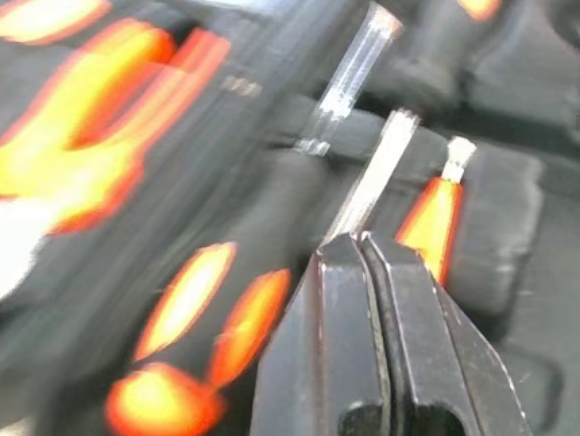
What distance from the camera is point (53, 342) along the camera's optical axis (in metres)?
0.125

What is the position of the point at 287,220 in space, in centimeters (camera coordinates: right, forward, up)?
(0.0, 14.3, -0.1)

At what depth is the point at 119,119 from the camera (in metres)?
0.166

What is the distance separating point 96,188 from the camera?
0.146 meters

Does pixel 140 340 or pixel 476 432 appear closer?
pixel 476 432

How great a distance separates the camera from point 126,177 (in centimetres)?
14.9

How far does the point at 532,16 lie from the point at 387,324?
16.0 cm

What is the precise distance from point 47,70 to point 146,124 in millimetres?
41

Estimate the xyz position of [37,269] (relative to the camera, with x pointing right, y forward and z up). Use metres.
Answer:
(-0.062, 0.133, -0.013)

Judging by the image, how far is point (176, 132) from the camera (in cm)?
15.9

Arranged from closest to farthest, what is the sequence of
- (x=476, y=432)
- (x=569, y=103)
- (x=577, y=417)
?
(x=476, y=432) → (x=577, y=417) → (x=569, y=103)

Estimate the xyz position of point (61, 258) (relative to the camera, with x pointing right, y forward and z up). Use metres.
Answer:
(-0.056, 0.134, -0.010)

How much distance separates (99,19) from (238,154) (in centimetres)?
7.8

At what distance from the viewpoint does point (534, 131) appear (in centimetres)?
16.5

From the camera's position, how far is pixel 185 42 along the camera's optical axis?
7.44 inches

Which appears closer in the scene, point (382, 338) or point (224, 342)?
point (382, 338)

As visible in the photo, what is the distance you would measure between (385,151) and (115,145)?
3.09 inches

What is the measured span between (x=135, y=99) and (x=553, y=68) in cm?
13.4

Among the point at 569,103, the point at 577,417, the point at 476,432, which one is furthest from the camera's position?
the point at 569,103

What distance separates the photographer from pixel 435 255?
131 millimetres

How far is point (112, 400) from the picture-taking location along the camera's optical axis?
0.121 meters

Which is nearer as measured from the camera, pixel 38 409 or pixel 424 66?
pixel 38 409
